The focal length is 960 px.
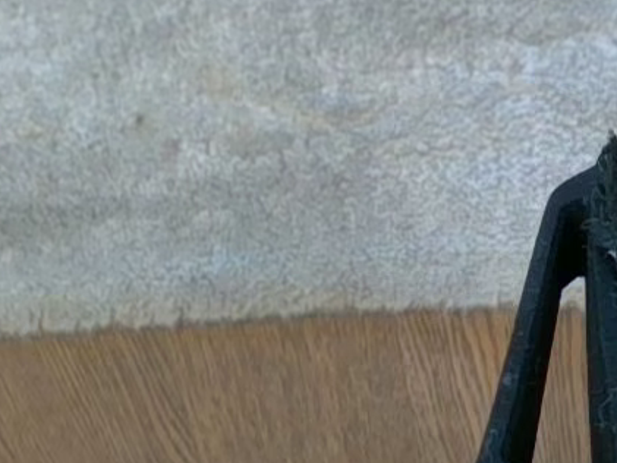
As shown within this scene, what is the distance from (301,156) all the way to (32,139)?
0.439ft

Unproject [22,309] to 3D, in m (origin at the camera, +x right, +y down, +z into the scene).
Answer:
(-0.146, 0.043, 0.554)

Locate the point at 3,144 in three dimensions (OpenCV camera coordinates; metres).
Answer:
(-0.144, -0.042, 0.516)

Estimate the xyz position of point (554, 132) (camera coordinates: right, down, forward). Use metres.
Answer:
(0.114, -0.046, 0.430)

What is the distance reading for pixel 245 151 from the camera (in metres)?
0.482

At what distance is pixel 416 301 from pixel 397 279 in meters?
0.015

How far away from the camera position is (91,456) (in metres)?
0.594

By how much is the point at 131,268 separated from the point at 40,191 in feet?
0.190

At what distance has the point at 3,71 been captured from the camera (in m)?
0.500

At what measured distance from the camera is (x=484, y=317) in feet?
1.609

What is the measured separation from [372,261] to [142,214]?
0.118m

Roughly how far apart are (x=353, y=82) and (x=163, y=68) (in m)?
0.091

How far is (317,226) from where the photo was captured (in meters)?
0.486

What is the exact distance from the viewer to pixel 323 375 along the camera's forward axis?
531 millimetres

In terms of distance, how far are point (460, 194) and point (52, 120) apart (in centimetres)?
20.2

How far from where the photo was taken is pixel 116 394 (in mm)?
571

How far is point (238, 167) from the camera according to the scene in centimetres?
48.6

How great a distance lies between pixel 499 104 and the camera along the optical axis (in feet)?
1.430
